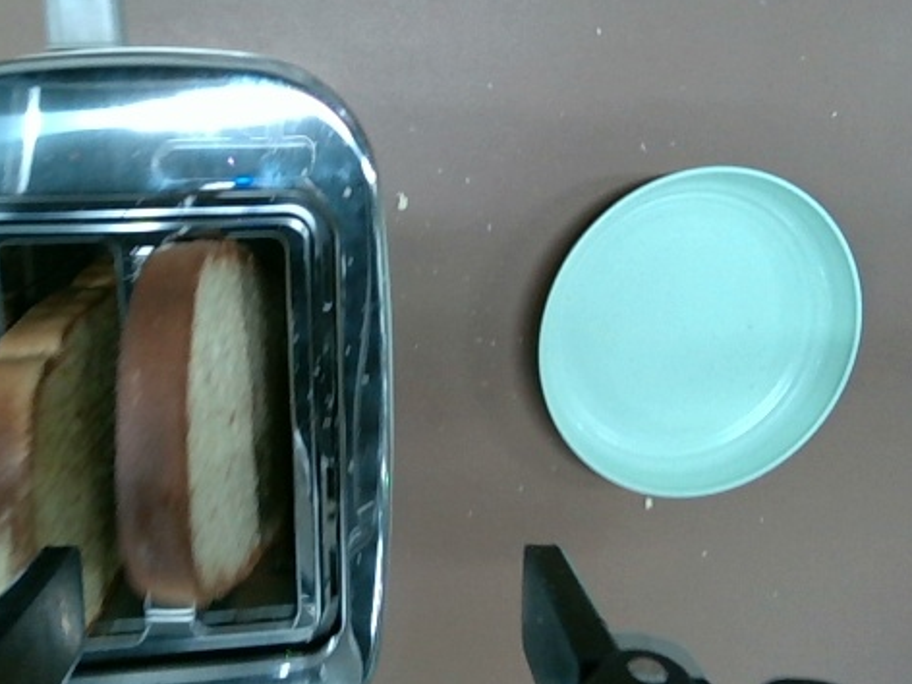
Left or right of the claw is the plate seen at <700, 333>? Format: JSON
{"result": "right"}
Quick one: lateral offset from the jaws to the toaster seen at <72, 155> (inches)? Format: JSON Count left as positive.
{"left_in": 2.8}
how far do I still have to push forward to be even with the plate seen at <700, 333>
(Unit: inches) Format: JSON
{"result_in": 11.4}
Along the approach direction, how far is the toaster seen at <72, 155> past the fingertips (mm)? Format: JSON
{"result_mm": 61}
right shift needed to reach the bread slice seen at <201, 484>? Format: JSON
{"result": false}
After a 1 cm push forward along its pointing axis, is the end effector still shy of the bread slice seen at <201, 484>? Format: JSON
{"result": true}
